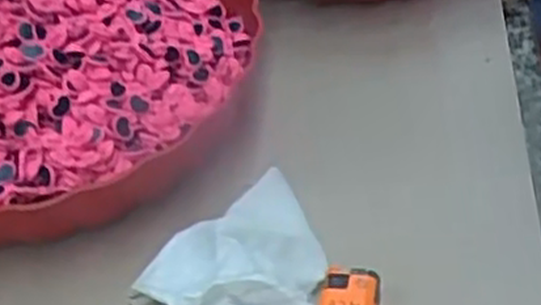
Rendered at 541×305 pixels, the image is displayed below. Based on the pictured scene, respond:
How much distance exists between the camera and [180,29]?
0.485 metres

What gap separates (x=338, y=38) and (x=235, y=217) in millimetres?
199

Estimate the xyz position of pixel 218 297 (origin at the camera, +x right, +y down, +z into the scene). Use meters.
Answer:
(-0.021, 0.059, 0.360)

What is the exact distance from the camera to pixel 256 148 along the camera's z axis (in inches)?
18.62

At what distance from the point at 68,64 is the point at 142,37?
4.1 cm

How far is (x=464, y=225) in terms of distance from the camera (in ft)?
1.361

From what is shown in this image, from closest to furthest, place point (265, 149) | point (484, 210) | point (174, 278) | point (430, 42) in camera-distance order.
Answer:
point (174, 278) → point (484, 210) → point (265, 149) → point (430, 42)

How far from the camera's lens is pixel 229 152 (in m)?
0.461

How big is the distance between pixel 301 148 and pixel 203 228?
11.0 centimetres

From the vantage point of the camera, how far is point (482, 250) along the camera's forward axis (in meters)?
0.398

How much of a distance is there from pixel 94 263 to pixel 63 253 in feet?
0.054

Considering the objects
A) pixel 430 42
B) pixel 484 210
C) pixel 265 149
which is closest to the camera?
pixel 484 210

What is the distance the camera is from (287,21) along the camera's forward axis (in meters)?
0.558

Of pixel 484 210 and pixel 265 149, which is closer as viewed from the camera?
pixel 484 210

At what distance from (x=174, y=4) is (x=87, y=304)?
18.7 cm

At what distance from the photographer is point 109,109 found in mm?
430

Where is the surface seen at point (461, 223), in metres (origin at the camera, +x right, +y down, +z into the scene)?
(0.091, 0.034, 0.417)

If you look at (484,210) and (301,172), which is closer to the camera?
(484,210)

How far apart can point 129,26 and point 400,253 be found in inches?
7.28

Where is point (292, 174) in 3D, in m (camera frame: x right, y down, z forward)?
(0.012, 0.012, 0.475)

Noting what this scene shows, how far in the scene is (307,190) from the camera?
1.519 feet

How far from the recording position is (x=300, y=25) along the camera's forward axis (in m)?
0.558

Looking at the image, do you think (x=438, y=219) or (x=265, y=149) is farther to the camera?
(x=265, y=149)
